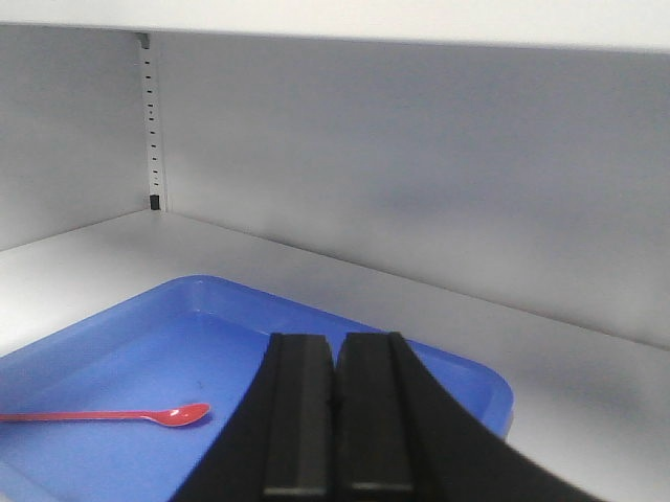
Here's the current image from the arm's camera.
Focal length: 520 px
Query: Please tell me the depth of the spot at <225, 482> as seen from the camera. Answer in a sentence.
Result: The spot at <225, 482> sits 6.6 centimeters from the camera.
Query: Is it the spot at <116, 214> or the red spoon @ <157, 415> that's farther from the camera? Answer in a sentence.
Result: Of the spot at <116, 214> and the red spoon @ <157, 415>, the camera is farther from the spot at <116, 214>.
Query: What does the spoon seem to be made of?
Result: Plastic, by the look of it
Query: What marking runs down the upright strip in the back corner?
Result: It has a vertical row of small dark holes or slots.
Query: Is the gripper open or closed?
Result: Closed, or very nearly
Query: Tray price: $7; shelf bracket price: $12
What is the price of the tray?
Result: The tray's price is $7.
